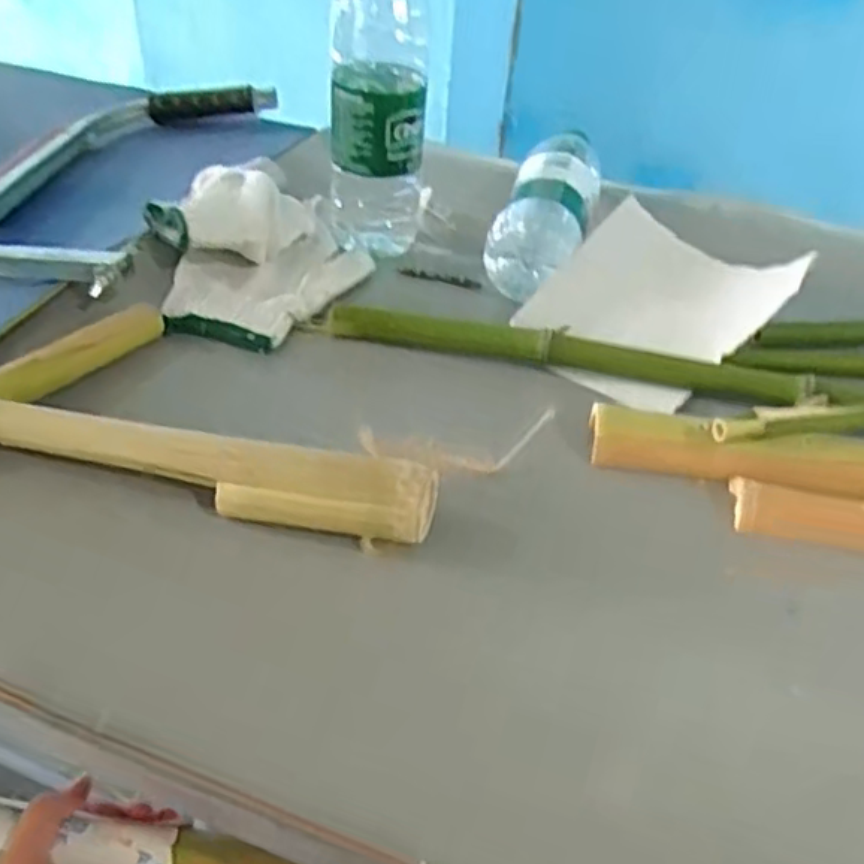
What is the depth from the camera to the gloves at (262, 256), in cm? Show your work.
Edge pixels: (163, 318), (320, 197)
Physical size across the line of sight ~ 13.3 cm
Size in pixels = sqrt((320 - 163)**2 + (318 - 197)**2) = 198 px
Focal length ~ 840 px
Distance from the camera = focal length * physical size / size in pixels = 840 * 13.3 / 198 = 56.4 cm
